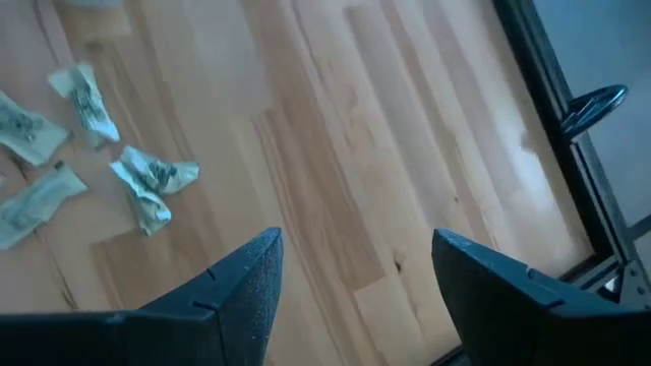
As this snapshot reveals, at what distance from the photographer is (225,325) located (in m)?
0.062

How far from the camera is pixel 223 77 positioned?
26.9 cm

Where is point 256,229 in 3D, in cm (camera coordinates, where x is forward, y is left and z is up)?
(26.1, 5.8, -3.5)

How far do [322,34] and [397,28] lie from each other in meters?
0.079

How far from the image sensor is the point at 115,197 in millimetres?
234

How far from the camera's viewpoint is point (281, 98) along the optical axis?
0.923ft

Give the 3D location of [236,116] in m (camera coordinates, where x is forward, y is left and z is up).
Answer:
(0.268, 0.076, 0.056)

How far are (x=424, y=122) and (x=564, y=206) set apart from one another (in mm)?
192

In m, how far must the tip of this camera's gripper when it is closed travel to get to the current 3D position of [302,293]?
0.174

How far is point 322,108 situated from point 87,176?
0.186 metres

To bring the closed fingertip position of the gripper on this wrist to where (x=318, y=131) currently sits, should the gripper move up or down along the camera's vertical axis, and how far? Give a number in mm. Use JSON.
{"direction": "up", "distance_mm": 65}

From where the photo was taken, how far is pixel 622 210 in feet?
1.279

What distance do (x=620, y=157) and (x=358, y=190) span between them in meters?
0.361

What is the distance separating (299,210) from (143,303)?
0.130 m

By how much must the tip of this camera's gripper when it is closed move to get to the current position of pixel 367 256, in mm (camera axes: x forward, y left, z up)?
(177, -21, -44)

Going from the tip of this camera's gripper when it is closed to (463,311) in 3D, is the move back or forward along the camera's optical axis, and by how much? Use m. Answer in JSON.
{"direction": "back", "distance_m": 0.023}

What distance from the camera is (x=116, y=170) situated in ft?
0.743

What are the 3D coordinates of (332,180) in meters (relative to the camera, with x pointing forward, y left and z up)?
(0.286, -0.001, 0.004)

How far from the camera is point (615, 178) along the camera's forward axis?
1.318ft

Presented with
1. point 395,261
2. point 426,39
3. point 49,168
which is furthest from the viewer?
point 426,39

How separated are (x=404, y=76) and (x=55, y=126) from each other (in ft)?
0.942

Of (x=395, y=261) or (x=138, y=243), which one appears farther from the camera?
(x=395, y=261)

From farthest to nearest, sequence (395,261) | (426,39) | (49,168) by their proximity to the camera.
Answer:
(426,39) > (395,261) > (49,168)

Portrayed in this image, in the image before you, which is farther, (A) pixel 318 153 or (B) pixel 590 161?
(B) pixel 590 161

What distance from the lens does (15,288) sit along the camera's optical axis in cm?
21.0

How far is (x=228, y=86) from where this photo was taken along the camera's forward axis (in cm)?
26.9

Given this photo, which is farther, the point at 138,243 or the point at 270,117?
the point at 270,117
